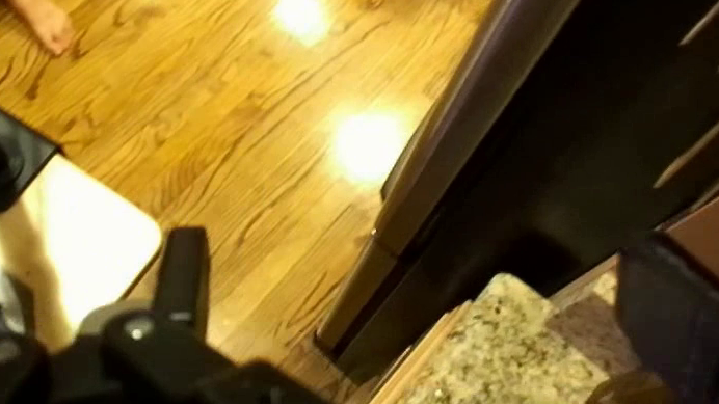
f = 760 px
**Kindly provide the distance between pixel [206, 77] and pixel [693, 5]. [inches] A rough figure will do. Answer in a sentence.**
My estimate is 58 inches.

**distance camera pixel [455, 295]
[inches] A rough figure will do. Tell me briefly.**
Around 35 inches.

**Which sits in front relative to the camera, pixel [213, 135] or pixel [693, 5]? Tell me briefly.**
Closer: pixel [693, 5]

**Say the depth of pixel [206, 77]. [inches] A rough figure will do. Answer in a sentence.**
It's roughly 70 inches from the lens.

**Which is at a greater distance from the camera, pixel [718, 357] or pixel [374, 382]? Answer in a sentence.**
Pixel [374, 382] is the more distant one.

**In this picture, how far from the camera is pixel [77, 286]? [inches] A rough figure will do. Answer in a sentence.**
It's roughly 24 inches from the lens.

